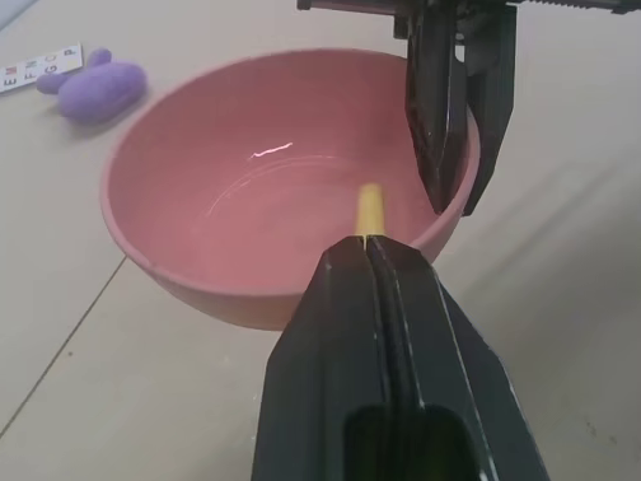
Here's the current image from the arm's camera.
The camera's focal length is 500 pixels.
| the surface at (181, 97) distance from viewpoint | 19.7cm |
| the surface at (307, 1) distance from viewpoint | 19.5cm |
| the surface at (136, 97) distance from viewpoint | 49.5cm |
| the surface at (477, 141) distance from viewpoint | 15.3cm |
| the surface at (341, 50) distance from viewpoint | 19.0cm |
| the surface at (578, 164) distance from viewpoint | 39.9cm |
